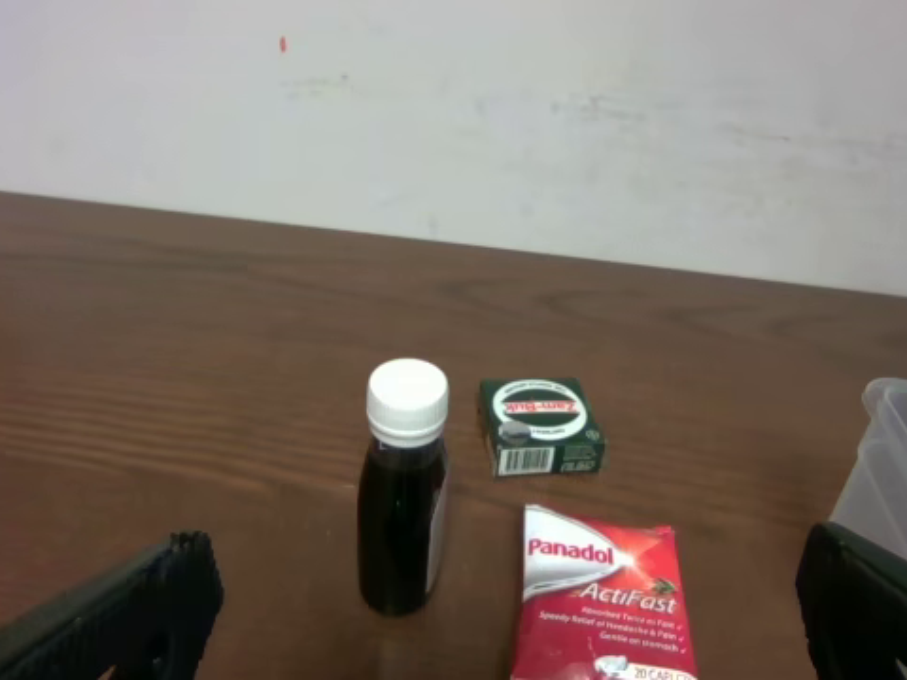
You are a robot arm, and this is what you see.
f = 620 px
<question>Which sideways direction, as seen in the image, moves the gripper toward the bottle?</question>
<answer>left</answer>
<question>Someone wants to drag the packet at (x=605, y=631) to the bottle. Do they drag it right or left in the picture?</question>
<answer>left</answer>
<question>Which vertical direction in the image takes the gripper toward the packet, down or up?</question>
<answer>down</answer>
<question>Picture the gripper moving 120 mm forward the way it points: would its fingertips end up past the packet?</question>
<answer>yes</answer>
